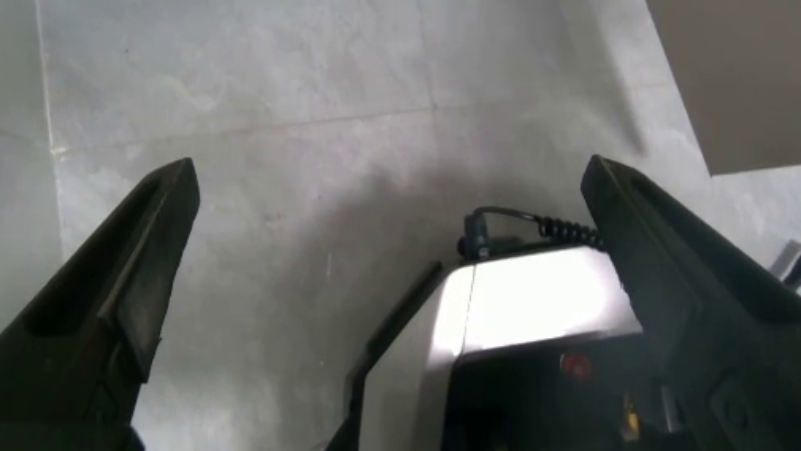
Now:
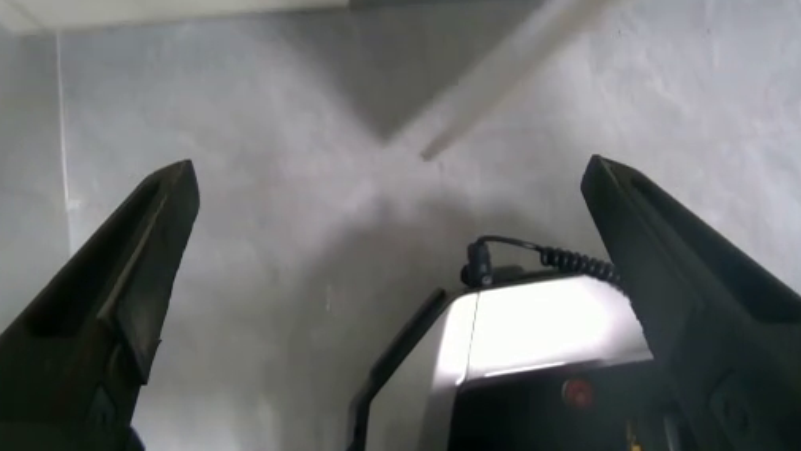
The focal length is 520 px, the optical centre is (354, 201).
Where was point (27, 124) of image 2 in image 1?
[6, 65]
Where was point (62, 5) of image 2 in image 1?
out of view
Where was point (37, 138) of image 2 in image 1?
[17, 81]
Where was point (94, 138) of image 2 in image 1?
[77, 83]
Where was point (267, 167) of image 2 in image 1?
[257, 111]
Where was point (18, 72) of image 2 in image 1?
out of view
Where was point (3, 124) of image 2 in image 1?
out of view
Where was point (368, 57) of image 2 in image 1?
out of view
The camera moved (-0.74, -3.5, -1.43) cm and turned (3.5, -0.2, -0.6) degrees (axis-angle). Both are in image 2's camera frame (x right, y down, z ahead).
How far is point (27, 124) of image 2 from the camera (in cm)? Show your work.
In image 1: (6, 65)
Lens distortion: small
Corrected for the turn = (6, 65) rotated by (-3.5, 0.2, 0.6) degrees = (15, 95)
Shift in y = 95 − 124 = -29 px
Pixels from centre = 95 − 201 = -106 px
Depth = (focal length × move down − pixels from centre × move ahead) ÷ shift = (520 × (-3.5) − (-106) × (-1.43)) ÷ (-29) = (-1820 − 151.58) ÷ (-29) = -1971.58 ÷ (-29) = 68.0 cm
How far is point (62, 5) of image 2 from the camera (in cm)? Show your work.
In image 1: out of view, so can't triangulate
Depth ≈ 60.3 cm
